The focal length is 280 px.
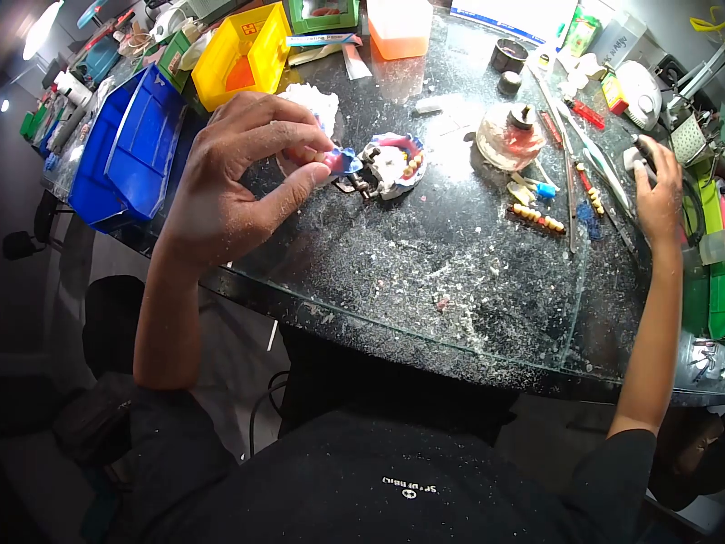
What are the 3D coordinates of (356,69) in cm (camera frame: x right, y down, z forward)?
(-1.3, -27.6, 30.8)

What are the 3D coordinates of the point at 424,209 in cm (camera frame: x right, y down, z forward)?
(6.5, -6.5, 28.3)

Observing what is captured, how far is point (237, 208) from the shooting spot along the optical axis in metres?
0.14

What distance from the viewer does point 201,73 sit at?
251mm

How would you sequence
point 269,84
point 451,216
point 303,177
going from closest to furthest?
point 303,177 < point 451,216 < point 269,84

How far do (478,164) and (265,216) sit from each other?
0.815 feet

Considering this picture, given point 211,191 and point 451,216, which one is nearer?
point 211,191

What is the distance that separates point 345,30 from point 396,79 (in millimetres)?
161

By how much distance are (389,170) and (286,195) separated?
0.15 m

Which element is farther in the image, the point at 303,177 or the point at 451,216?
the point at 451,216

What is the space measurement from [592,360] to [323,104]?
0.44 meters

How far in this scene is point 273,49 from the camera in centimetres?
28.3

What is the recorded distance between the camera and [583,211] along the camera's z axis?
0.862 ft

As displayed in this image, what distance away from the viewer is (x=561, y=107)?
0.893ft

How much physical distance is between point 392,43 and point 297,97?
6.26 inches

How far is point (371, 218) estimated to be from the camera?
28.6 centimetres

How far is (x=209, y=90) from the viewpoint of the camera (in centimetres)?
27.9

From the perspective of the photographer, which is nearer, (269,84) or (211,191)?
(211,191)

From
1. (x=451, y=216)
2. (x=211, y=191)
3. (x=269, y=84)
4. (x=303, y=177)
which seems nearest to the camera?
(x=211, y=191)

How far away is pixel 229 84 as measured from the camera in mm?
303

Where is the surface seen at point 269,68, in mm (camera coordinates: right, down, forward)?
(-133, -279, 294)

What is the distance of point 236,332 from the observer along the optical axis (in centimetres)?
106.2

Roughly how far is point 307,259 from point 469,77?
33.0cm
